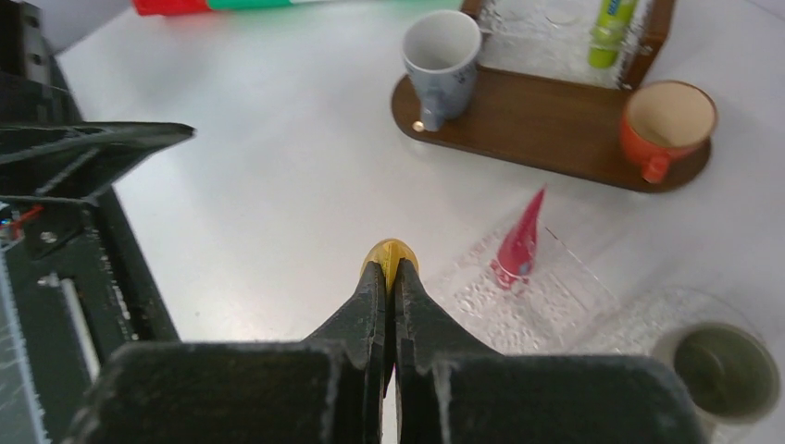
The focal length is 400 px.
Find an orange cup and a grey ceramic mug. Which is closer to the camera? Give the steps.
Orange cup: at (668, 116), depth ≈ 32.3 cm
Grey ceramic mug: at (442, 39), depth ≈ 36.6 cm
Comparison: 32.3 < 36.6
Answer: orange cup
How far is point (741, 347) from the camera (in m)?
0.278
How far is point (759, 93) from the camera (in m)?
0.388
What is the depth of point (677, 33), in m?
0.429
